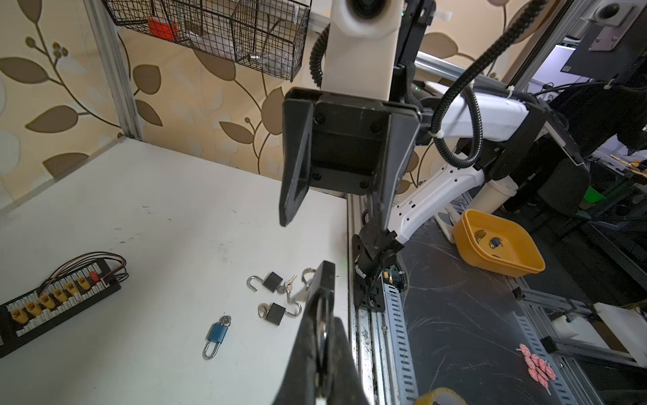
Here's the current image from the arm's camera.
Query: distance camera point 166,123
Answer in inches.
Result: approximately 28.6in
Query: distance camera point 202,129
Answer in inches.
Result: approximately 28.8in
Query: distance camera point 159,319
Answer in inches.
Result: approximately 15.2in
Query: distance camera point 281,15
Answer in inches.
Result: approximately 20.1in
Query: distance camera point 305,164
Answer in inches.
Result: approximately 5.8in
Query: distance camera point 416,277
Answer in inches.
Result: approximately 23.5in
